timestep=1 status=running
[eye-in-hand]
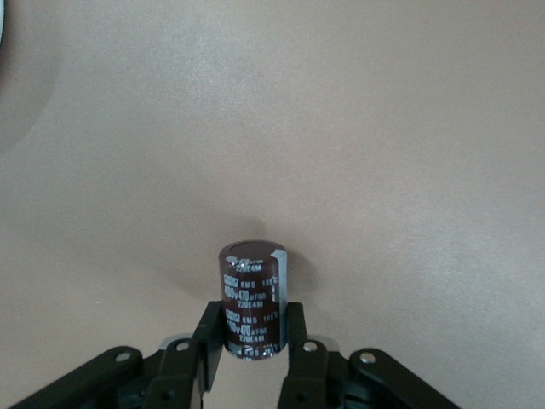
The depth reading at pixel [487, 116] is 16.3 cm.
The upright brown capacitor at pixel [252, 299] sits 13.5 cm from the camera.
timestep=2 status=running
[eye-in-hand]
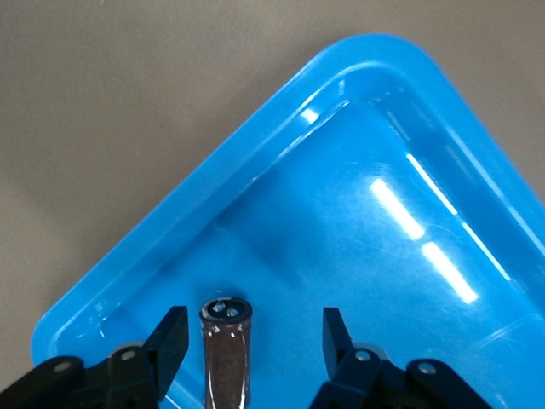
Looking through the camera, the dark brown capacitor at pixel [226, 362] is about 17.1 cm away.
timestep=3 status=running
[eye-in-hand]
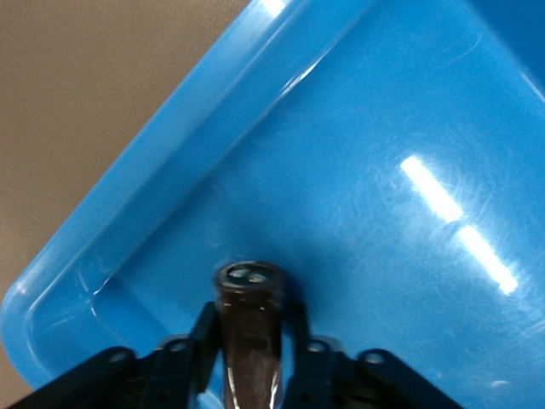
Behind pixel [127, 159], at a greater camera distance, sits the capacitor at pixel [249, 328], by 2.0 cm.
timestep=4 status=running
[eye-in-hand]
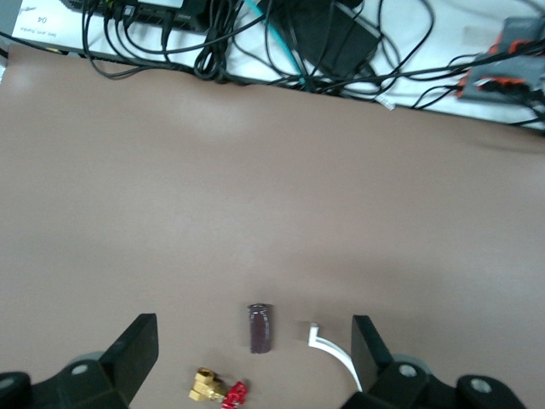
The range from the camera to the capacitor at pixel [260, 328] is 45.2 cm.
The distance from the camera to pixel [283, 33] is 50.7 cm.
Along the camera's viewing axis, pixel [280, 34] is 50.9 cm out.
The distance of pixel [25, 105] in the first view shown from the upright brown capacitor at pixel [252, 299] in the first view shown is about 17.0 cm.
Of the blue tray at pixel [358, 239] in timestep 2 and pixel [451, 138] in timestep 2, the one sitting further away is the blue tray at pixel [358, 239] in timestep 2.
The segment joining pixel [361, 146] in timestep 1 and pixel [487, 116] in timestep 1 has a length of 6.3 cm.
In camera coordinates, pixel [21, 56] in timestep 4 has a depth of 55.1 cm.
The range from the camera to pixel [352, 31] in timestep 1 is 16.5 cm.
